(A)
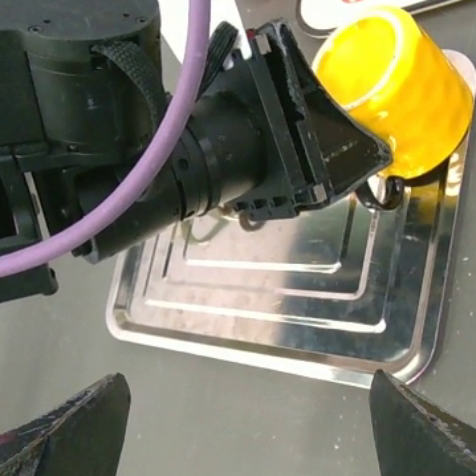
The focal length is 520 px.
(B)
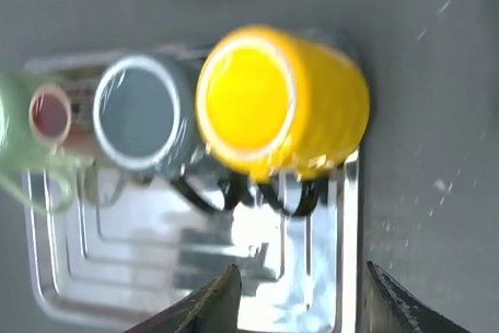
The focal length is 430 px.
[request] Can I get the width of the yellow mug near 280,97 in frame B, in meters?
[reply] about 0.114 meters
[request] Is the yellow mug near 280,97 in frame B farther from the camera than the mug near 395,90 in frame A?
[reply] no
